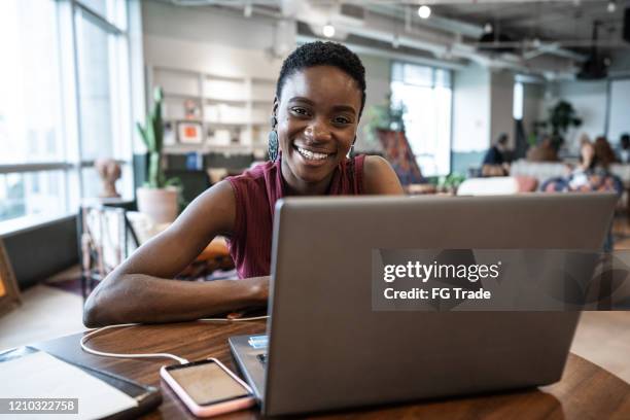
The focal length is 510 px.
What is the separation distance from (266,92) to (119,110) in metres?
2.44

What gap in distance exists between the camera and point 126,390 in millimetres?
705

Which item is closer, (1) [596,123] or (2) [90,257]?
(2) [90,257]

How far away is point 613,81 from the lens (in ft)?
48.2

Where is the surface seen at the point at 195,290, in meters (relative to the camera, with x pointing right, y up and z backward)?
(-0.25, -0.17, -1.06)

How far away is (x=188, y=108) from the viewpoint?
7.71 meters

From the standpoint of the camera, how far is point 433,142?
12.9m

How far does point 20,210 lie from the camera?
15.4 ft

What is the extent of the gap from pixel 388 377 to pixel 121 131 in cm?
715

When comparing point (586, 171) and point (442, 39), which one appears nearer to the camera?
point (586, 171)

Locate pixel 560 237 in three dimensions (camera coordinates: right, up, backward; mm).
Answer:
(296, -33, -621)

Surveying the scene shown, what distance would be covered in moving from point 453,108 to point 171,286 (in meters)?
13.2

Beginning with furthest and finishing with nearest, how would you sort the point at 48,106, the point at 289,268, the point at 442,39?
1. the point at 442,39
2. the point at 48,106
3. the point at 289,268

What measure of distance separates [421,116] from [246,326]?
39.5ft

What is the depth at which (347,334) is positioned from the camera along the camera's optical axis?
1.98 ft

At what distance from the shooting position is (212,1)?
6.89 m

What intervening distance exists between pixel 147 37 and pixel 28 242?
3.80 meters

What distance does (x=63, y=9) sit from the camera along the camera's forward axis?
5.27m

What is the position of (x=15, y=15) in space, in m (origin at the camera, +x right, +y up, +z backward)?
(-2.59, 1.68, -4.46)

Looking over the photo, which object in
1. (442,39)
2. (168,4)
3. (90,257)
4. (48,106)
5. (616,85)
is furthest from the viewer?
(616,85)

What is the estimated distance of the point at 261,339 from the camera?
35.2 inches

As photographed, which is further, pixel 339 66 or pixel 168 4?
pixel 168 4

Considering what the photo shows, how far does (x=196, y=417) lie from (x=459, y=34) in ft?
34.8
